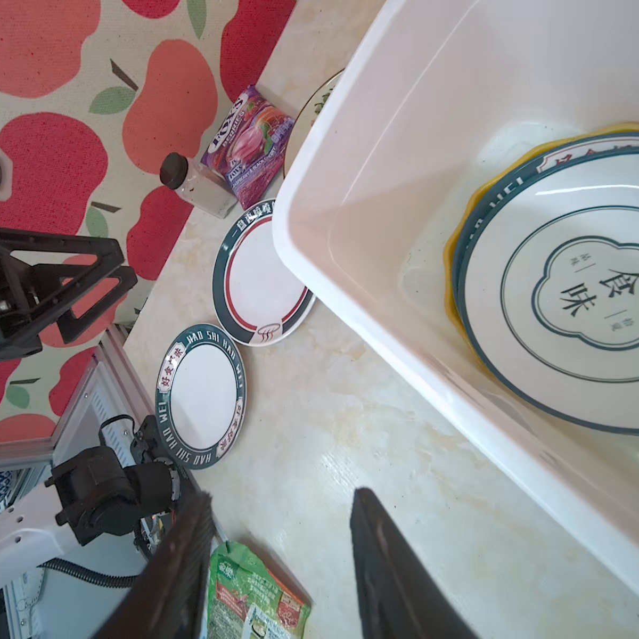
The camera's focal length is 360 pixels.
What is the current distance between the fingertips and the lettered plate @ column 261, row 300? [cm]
37.6
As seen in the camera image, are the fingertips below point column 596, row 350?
yes
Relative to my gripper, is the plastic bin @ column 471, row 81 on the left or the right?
right
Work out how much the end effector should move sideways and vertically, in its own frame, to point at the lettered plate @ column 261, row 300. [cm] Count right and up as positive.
(-2.2, -10.9)
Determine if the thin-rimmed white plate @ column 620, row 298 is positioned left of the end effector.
no
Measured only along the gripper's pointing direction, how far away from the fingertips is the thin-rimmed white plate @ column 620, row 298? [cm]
15.7
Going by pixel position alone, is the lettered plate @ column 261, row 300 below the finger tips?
no
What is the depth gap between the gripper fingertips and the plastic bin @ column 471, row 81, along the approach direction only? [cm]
25.0
